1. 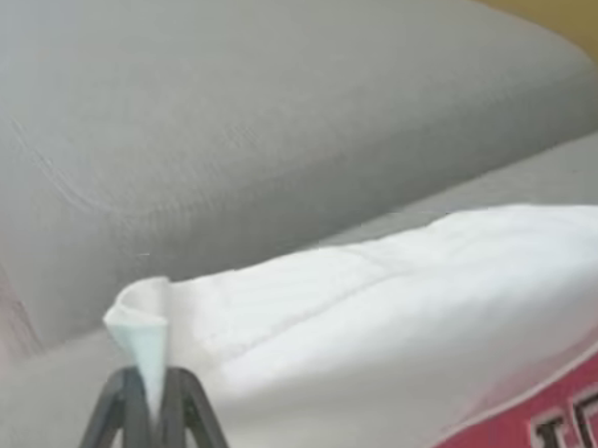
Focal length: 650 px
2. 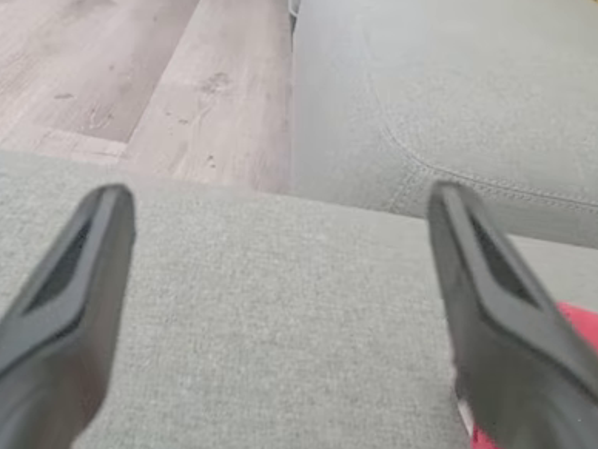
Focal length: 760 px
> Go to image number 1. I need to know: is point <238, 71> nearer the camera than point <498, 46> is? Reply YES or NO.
YES.
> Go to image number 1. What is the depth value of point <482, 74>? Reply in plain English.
Measured from the camera, point <482, 74> is 641 mm away.
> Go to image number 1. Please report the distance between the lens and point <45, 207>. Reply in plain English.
The distance between the lens and point <45, 207> is 511 mm.
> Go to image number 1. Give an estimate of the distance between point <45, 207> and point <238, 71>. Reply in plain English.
The 3D distance between point <45, 207> and point <238, 71> comes to 208 mm.
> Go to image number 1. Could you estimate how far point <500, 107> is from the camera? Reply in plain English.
Point <500, 107> appears at a camera distance of 629 mm.
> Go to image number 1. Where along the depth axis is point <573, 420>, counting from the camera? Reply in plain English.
Looking through the camera, point <573, 420> is about 251 mm away.
